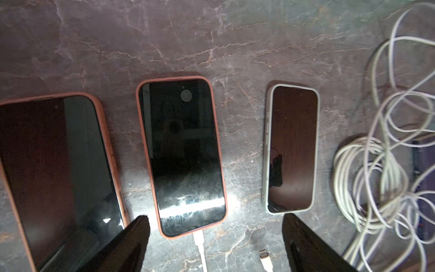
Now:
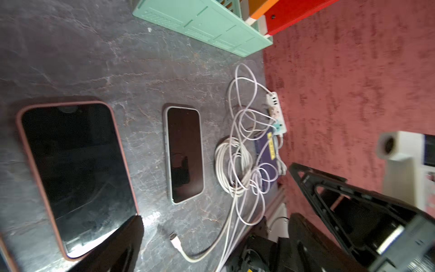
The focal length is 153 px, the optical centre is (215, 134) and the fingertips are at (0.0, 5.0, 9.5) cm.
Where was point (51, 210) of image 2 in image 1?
[153, 183]
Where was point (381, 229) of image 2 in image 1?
out of view
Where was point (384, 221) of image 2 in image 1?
out of view
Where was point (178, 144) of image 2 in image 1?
[283, 136]
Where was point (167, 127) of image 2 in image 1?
[271, 111]
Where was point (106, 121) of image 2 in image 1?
[206, 101]
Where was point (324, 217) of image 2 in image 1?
out of view
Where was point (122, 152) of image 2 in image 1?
[217, 137]
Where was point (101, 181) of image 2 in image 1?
[195, 165]
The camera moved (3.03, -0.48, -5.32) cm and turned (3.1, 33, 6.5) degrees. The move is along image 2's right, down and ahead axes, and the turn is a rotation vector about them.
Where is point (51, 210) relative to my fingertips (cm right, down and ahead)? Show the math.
In image 1: (153, 183)
Lens distortion: small
Without the rotation = (153, 183) rotated by (-3.1, -33, -6.5) degrees = (5, 244)
Parallax in x = 5 − 51 = -46 px
Pixels from centre = 5 − 215 = -210 px
Depth = (focal length × move right − pixels from centre × move ahead) ÷ parallax = (153 × 3.03 − (-210) × (-5.32)) ÷ (-46) = (463.59 − 1117.2) ÷ (-46) = -653.61 ÷ (-46) = 14.2 cm
Right of the camera ≈ -15.3 cm
Down from the camera ≈ 6.7 cm
Offset = (right, down, depth) − fingertips = (-15.3, 6.7, 14.2) − (0.0, 5.0, 9.5) = (-15.3, 1.7, 4.7) cm
Is that point where the fingertips would close? no
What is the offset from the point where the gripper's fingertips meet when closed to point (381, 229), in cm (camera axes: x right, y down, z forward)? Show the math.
In image 1: out of view, so can't triangulate
Estimated depth ≈ 13.3 cm
Right of the camera ≈ 14.5 cm
Down from the camera ≈ 7.7 cm
Offset = (right, down, depth) − fingertips = (14.5, 7.7, 13.3) − (0.0, 5.0, 9.5) = (14.5, 2.7, 3.8) cm
Is that point where the fingertips would close? no
